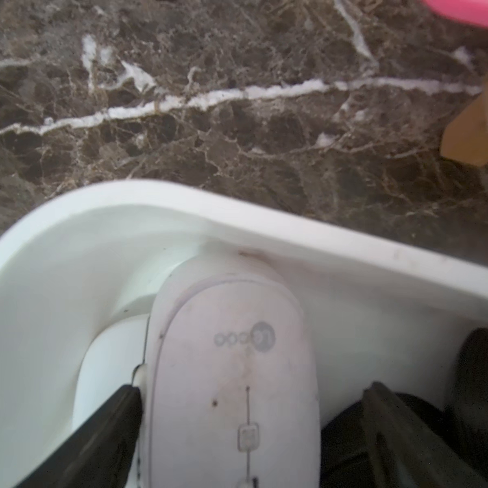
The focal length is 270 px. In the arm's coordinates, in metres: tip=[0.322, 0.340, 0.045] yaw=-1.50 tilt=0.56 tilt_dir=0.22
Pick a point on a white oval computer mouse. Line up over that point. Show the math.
White oval computer mouse: at (232, 359)
Where the gripper would land: (249, 401)
Gap right in the image ≈ -0.004 m
Gap up in the image ≈ 0.018 m
Image right, in the arm's axes = (cos(yaw), sin(yaw)) = (cos(-1.50), sin(-1.50)) = (0.071, -0.997)
Image up, in the arm's axes = (-sin(yaw), cos(yaw)) = (0.997, 0.071)
Move = gap right × image right + gap up × image up = -0.004 × (0.071, -0.997) + 0.018 × (0.997, 0.071) = (0.018, 0.005) m
Goal = tip + move = (0.322, 0.340) + (0.018, 0.005) = (0.340, 0.345) m
Length of the move = √(0.018² + 0.005²) = 0.019 m
Lined up before the move (within 0.02 m)? 0.019 < 0.02, so yes
